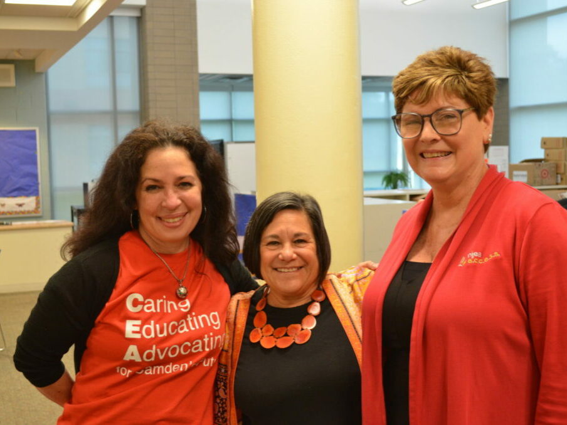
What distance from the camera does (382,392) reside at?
1.60 metres

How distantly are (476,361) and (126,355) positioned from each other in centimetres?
88

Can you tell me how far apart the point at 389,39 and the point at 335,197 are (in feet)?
34.4

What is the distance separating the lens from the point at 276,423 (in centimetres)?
171

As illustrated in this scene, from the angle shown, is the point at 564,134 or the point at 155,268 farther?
the point at 564,134

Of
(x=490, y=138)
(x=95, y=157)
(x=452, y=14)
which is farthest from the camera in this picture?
(x=452, y=14)

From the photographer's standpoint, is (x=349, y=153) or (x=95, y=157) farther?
(x=95, y=157)

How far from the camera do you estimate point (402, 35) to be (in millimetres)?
12501

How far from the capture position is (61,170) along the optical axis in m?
10.4

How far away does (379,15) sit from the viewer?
487 inches

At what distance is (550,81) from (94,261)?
13343mm

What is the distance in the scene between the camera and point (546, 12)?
13300 mm

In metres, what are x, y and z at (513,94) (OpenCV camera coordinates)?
(4.95, -2.55, 13.78)

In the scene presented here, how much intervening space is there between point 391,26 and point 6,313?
8712 mm

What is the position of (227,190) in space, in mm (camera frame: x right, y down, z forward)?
(-171, -67, 1970)

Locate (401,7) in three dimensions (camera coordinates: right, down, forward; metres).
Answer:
(2.31, -4.01, 12.52)

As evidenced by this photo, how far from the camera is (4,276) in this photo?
8.58 m

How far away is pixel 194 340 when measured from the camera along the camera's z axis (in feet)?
5.69

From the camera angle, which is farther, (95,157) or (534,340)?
(95,157)

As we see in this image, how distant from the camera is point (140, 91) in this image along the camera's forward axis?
1056 cm

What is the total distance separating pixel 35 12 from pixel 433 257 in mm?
6459

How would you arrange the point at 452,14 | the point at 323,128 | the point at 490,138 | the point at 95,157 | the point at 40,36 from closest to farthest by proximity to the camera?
the point at 490,138 → the point at 323,128 → the point at 40,36 → the point at 95,157 → the point at 452,14

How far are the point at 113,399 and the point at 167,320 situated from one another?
25 cm
